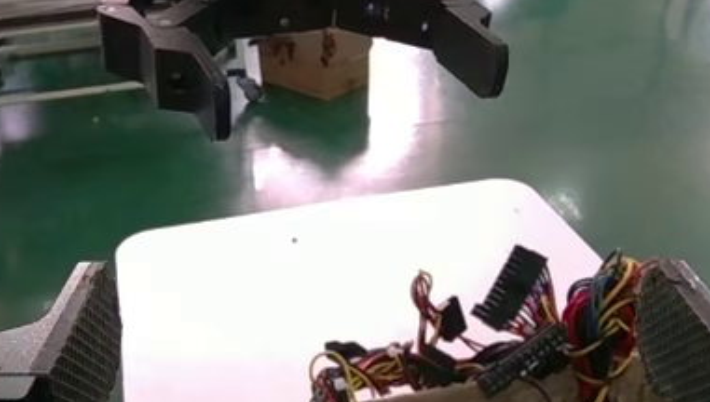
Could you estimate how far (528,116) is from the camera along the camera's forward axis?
275.2 cm

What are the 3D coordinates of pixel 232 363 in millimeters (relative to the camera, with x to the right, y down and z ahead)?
(-126, 167, 820)

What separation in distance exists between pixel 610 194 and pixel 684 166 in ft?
1.001

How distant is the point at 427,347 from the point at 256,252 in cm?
58.3

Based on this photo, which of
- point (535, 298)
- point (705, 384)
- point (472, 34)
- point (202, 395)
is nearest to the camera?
point (705, 384)

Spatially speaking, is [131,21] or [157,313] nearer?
[131,21]

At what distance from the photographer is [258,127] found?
106.21 inches

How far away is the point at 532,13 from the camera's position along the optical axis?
12.012 ft

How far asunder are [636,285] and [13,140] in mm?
2573

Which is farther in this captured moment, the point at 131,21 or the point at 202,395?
the point at 202,395

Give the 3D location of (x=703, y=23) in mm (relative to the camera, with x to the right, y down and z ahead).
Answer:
(1464, -745, 3519)

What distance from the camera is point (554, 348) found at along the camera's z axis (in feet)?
1.341

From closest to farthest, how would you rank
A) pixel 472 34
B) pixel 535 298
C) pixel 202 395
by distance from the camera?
pixel 472 34 < pixel 535 298 < pixel 202 395

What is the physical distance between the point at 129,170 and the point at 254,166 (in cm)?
37.8

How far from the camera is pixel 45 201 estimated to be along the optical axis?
2.275 m

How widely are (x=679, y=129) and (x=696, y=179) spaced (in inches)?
13.23

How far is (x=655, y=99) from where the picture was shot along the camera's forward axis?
2854mm

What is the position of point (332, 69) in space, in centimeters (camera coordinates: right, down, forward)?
(-8.0, -44.8, 282.5)

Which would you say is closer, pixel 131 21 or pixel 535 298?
pixel 131 21

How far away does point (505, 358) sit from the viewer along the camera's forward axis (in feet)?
1.349

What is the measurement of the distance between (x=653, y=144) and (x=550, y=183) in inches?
17.27

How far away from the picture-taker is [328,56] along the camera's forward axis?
2818 mm

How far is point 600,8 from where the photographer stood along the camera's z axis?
371.1 centimetres
